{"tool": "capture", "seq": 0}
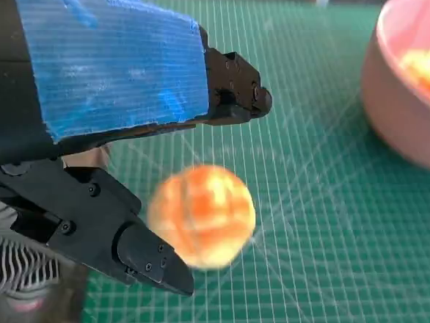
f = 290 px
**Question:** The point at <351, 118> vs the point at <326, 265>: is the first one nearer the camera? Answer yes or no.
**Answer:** No

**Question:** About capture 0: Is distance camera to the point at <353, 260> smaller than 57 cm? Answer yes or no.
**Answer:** Yes

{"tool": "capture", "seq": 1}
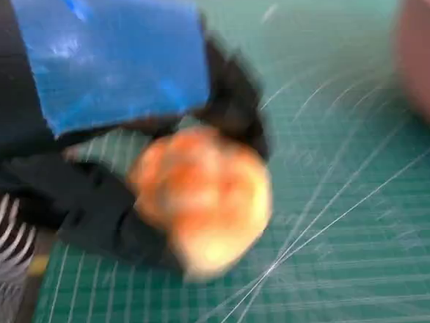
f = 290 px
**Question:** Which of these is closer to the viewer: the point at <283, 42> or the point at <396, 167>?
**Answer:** point at <396, 167>

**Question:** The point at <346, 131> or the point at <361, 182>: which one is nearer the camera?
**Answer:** point at <361, 182>

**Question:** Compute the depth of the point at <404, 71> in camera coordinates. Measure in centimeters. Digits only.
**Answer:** 18.4

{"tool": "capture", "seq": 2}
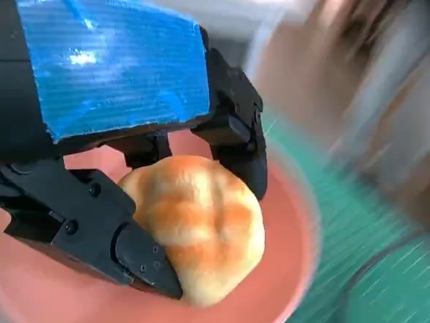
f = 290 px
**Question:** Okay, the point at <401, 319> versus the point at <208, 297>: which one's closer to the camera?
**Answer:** point at <208, 297>

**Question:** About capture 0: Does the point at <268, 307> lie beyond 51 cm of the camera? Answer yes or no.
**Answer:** No

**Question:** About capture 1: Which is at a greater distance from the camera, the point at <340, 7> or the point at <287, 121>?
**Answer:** point at <340, 7>

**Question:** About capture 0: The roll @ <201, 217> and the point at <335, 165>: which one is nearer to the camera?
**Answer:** roll @ <201, 217>

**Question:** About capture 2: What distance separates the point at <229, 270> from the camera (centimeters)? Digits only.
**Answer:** 12.1

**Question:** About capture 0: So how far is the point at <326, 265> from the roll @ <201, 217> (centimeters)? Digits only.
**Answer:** 11.9

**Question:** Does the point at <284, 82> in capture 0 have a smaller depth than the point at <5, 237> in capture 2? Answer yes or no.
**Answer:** No

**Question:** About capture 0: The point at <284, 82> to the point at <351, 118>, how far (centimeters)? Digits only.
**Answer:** 8.4

